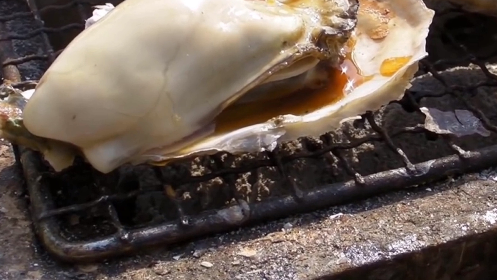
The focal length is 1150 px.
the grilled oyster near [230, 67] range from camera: 12 inches
